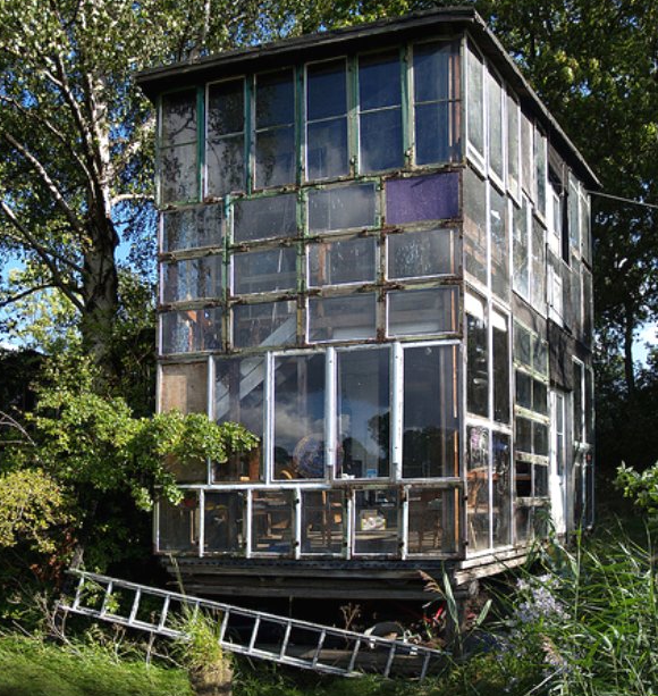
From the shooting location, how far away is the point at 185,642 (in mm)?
9879

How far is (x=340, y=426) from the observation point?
1122 cm

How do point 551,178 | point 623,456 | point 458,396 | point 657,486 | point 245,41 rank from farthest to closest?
1. point 623,456
2. point 245,41
3. point 551,178
4. point 458,396
5. point 657,486

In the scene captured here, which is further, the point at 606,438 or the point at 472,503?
the point at 606,438

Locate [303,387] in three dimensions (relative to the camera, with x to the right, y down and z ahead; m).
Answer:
(-0.29, 0.46, 11.52)

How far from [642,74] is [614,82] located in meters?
0.66

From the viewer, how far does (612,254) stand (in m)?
24.2

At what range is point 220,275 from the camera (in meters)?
12.2

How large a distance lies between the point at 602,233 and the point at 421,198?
13648 millimetres

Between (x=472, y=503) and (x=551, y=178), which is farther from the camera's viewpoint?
(x=551, y=178)

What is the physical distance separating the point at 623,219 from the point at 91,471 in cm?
1592

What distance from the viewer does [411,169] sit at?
11410 mm

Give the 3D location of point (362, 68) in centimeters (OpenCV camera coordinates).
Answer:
(40, -332, 1188)

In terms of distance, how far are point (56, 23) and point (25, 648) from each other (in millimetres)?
8377

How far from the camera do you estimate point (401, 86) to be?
38.2ft

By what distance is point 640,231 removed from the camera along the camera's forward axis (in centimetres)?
2361

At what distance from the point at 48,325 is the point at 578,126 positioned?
12.6 m

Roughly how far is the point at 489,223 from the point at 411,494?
3.57 m

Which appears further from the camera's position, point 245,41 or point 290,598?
point 245,41

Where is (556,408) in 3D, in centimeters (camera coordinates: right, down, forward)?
(353, 93, 1557)

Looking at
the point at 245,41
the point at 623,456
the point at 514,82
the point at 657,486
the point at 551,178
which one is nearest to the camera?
the point at 657,486

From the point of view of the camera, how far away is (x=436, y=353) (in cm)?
1096

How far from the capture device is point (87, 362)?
1303cm
